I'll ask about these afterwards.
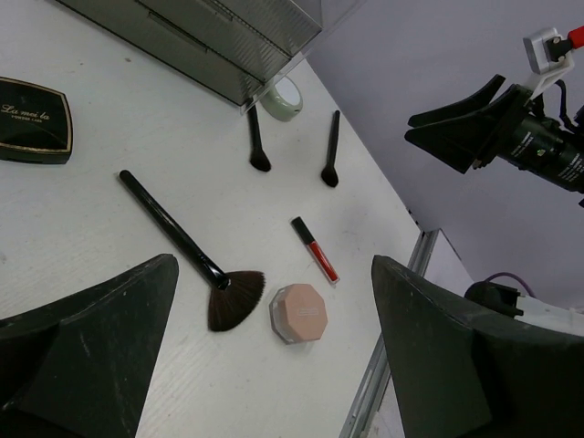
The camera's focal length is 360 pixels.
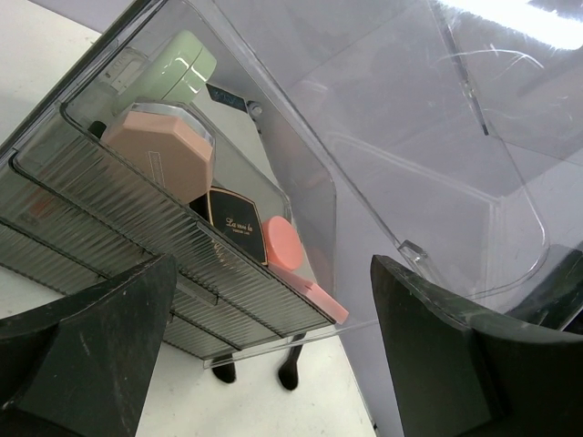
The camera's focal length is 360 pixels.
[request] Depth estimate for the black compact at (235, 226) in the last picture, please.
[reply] 28.3cm
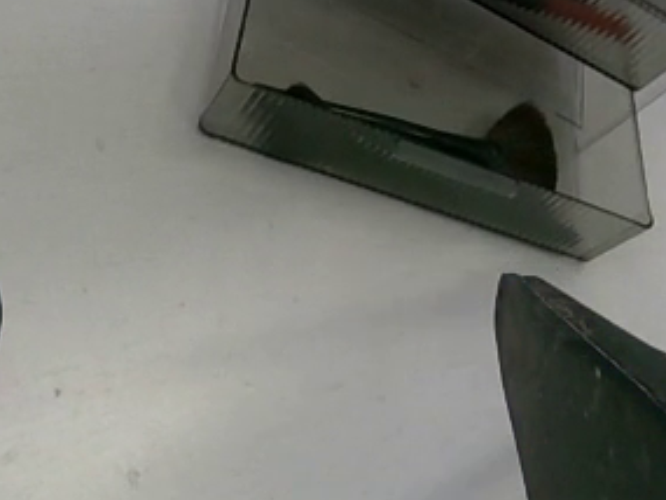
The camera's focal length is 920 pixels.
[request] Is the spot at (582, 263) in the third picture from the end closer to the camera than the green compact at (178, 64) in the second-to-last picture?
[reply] nope
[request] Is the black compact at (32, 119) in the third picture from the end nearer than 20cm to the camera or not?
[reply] nope
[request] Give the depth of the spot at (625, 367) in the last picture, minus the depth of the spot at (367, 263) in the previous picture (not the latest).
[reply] -54.9cm
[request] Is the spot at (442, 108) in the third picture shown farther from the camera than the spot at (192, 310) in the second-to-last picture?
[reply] yep
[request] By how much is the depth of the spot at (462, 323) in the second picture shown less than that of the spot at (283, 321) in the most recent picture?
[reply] 34.9cm
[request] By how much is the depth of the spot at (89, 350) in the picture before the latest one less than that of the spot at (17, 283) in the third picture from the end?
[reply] 16.9cm
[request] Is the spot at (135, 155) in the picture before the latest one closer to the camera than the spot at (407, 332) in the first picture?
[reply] nope
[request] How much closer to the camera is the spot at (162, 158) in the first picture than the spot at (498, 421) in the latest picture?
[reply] 7.8cm
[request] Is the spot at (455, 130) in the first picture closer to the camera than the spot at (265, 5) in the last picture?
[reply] yep
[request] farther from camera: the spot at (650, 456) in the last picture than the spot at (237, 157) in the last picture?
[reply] nope
